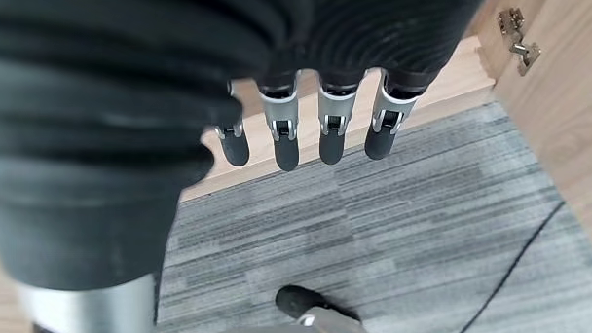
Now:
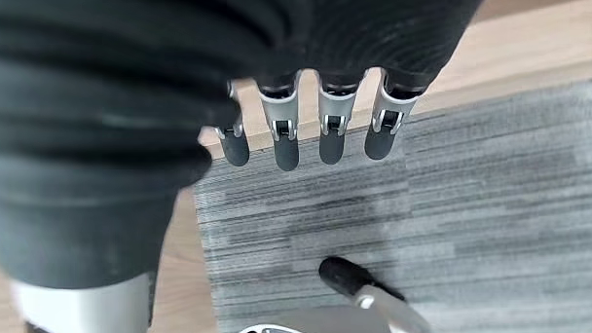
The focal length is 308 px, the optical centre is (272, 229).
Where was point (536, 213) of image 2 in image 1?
[457, 224]
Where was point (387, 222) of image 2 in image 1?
[332, 247]
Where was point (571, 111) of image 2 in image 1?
[472, 133]
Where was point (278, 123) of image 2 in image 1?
on the gripper
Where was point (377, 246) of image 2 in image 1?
[327, 271]
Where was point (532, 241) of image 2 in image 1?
[458, 249]
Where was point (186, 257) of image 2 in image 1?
hidden
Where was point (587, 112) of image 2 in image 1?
[485, 132]
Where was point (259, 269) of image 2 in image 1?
[218, 307]
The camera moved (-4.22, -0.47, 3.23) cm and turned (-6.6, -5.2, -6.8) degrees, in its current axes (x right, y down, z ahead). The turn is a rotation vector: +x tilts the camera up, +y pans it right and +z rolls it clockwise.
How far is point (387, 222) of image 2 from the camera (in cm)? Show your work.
Match in image 1: (332, 247)
Lens distortion: small
Without the rotation = (332, 247) rotated by (6.6, 5.2, 6.8) degrees = (361, 220)
Disparity in x = 361 - 387 = -26 px
Pixels from centre = 361 - 272 = 89 px
Depth = (focal length × move right - pixels from centre × move ahead) / disparity = (308 × (-4.22) - 89 × 3.23) / (-26) = (-1299.76 - 287.47) / (-26) = -1587.23 / (-26) = 61.0 cm
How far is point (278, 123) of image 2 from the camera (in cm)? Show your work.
Match in image 1: it moves with the camera, so can't triangulate
Depth ≈ 14.1 cm
